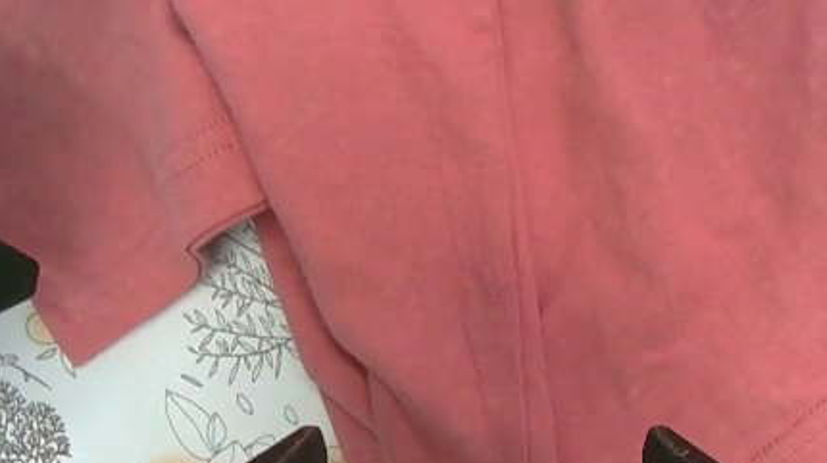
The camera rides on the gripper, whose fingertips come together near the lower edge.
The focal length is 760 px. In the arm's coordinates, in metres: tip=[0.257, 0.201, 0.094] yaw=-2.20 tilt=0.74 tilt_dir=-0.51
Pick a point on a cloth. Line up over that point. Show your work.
Cloth: at (606, 131)
Going straight down, the gripper lands at: (510, 386)
Error right in the picture ≈ 0.025 m
Error up in the picture ≈ 0.070 m
Picture right, in the arm's axes = (cos(yaw), sin(yaw)) = (cos(-2.20), sin(-2.20)) = (-0.589, -0.808)
Picture up, in the arm's axes = (-sin(yaw), cos(yaw)) = (0.808, -0.589)
Move = error right × picture right + error up × picture up = 0.025 × (-0.589, -0.808) + 0.070 × (0.808, -0.589) = (0.042, -0.061) m
Target = tip + move = (0.257, 0.201) + (0.042, -0.061) = (0.299, 0.140) m
Length of the move = √(0.042² + (-0.061)²) = 0.074 m
Lined up before moving (within 0.02 m)? 0.074 ≥ 0.02, so no
